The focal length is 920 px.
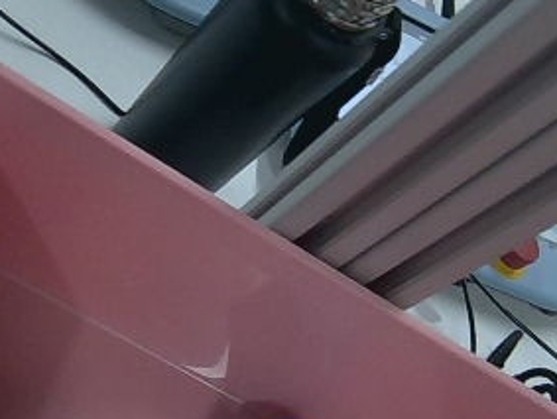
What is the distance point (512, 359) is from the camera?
26.38 inches

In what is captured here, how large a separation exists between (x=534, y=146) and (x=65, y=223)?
16.1 cm

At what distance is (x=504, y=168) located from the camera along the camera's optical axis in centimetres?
26.7

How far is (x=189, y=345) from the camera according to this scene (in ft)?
1.200

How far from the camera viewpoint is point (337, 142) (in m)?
0.297

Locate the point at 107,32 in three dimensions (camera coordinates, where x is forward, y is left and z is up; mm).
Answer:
(602, 112, 115)

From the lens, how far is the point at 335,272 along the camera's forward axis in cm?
31.5

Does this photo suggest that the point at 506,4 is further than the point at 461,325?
No

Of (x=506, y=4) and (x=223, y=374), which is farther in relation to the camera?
(x=223, y=374)

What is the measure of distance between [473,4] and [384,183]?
0.059 metres

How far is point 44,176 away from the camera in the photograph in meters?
0.307

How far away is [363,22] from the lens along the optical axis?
1.381 feet

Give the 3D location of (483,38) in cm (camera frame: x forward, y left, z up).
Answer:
(23.8, -5.2, 4.3)

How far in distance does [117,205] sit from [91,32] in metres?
0.314

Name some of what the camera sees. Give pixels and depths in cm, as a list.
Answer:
- black bottle (270,50): 42.9 cm

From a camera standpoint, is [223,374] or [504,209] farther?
[223,374]

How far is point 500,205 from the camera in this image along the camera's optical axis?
281 millimetres

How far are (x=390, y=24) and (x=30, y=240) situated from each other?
203mm
